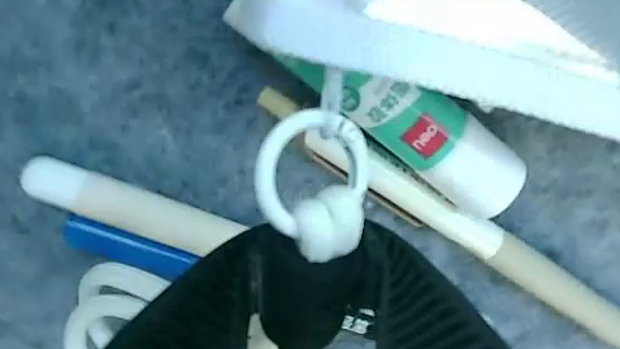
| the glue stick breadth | 19 mm |
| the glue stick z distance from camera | 133 mm |
